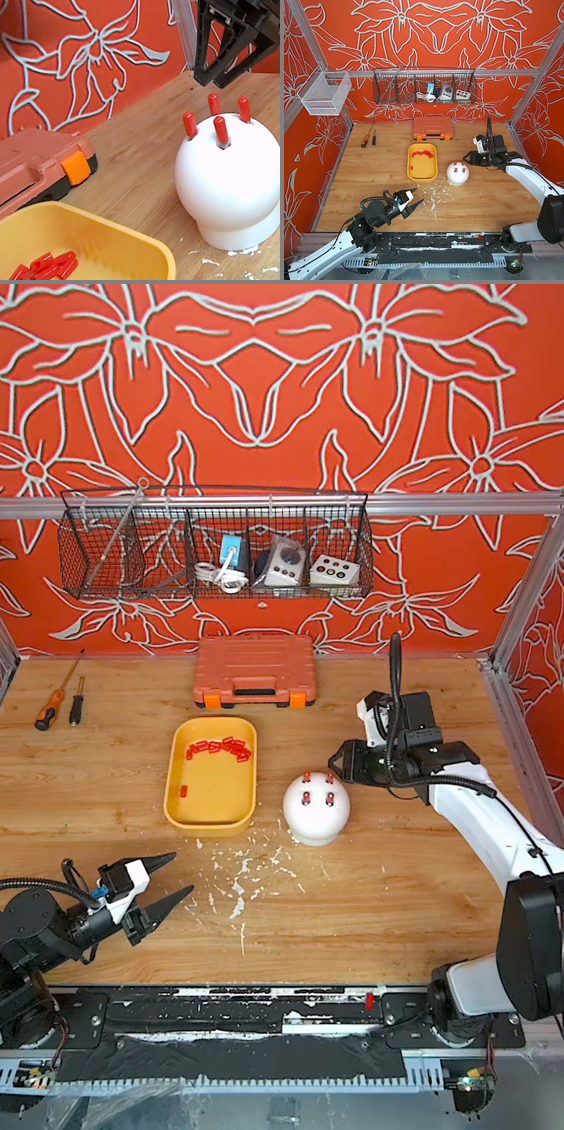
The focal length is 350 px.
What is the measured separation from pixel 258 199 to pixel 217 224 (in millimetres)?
46

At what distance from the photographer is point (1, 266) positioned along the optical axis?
431 mm

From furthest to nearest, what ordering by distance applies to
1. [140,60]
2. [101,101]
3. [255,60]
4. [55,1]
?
1. [140,60]
2. [101,101]
3. [55,1]
4. [255,60]

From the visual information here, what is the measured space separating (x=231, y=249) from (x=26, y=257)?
0.236 m

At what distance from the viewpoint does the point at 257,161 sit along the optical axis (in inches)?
12.57

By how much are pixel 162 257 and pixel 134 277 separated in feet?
0.220

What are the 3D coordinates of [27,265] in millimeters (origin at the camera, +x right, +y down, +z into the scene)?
(-119, 134, 446)

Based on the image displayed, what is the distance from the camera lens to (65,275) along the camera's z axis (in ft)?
1.355

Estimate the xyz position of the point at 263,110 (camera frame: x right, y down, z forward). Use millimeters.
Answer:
(224, -50, 595)

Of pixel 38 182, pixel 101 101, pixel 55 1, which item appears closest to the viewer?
pixel 38 182

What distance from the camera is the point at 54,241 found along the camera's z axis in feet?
1.465

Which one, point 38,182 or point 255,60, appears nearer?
point 255,60

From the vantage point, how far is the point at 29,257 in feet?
1.462

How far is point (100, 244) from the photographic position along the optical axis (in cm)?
38.8

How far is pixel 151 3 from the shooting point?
927mm

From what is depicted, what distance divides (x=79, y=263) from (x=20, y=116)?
0.387 metres

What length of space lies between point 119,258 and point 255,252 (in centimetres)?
13.9

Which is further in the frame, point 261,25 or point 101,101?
point 101,101

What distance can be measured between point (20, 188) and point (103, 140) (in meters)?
0.181

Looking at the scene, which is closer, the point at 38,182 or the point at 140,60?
the point at 38,182

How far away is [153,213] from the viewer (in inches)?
18.02

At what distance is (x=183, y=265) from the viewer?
0.365 metres

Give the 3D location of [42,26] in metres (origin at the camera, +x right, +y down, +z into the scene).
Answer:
(-0.174, -0.204, 0.751)
